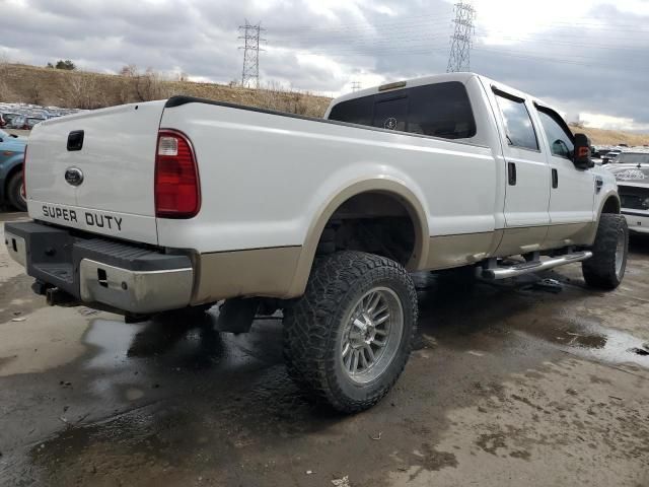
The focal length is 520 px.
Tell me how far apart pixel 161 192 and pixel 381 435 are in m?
1.67

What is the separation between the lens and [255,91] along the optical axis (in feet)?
187

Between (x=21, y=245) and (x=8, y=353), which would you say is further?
(x=8, y=353)

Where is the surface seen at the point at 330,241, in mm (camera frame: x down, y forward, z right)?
(-9, 3061, 33)

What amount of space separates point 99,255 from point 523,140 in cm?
353

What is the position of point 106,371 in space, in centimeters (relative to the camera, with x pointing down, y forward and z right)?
(83, 340, -141)

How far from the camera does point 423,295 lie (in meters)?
5.63

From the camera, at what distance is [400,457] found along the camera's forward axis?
256 cm

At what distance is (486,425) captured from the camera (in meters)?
2.90

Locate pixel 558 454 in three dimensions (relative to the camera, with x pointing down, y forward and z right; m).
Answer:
(1.06, 2.65, 1.18)

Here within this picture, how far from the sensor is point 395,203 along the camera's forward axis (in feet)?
10.9

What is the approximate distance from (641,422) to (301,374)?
6.58 feet

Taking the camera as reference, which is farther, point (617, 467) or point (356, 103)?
point (356, 103)

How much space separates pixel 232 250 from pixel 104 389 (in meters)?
1.52

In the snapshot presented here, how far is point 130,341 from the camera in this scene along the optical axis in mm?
3928

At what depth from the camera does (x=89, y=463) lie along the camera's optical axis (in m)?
2.42

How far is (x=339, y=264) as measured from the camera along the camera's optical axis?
2826 millimetres

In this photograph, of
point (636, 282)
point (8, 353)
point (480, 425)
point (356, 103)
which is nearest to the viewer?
point (480, 425)

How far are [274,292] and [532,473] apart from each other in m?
1.50

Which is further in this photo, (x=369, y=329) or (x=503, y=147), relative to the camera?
(x=503, y=147)

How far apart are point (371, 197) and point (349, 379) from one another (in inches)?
43.0

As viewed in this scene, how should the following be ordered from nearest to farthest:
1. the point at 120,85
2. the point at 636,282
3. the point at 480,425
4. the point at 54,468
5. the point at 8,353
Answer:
the point at 54,468
the point at 480,425
the point at 8,353
the point at 636,282
the point at 120,85

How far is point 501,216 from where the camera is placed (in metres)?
4.02
